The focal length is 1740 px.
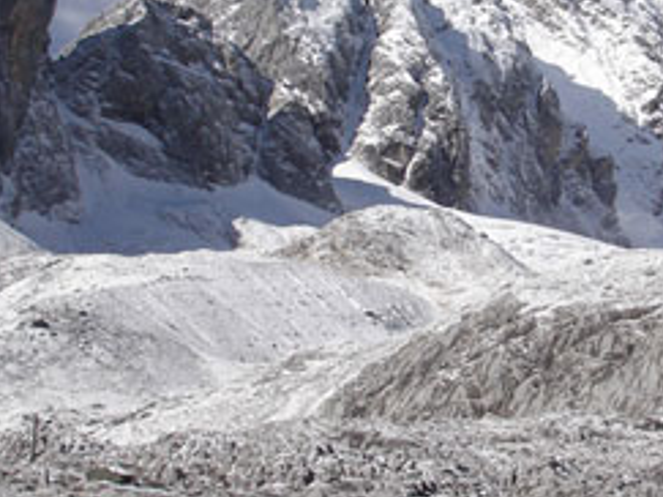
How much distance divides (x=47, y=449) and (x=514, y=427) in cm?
1575

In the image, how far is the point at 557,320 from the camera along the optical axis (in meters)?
79.2

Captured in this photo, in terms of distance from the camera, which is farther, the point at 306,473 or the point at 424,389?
the point at 424,389

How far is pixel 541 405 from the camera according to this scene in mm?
71284

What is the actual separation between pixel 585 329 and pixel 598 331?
86cm

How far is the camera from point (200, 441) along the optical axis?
5557 cm

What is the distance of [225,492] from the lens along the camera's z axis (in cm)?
4156

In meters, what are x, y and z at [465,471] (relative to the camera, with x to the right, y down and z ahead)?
(3.60, 5.99, 46.72)

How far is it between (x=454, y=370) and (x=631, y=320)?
27.3 feet

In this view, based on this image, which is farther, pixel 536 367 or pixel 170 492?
pixel 536 367

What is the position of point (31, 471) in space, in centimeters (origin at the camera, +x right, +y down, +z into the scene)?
(-742, 554, 4443)

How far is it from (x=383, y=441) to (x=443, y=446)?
186 centimetres

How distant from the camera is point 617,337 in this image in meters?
75.6

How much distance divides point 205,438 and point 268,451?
7151 millimetres

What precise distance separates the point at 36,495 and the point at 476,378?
38030 millimetres

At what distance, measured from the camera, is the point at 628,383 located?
71.3 meters

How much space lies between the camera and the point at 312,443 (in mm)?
51694

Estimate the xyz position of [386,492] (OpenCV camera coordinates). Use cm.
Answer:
(131, 583, 4162)

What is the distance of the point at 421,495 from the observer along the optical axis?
42686 millimetres

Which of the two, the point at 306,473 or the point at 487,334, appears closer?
the point at 306,473

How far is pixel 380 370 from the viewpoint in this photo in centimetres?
7984
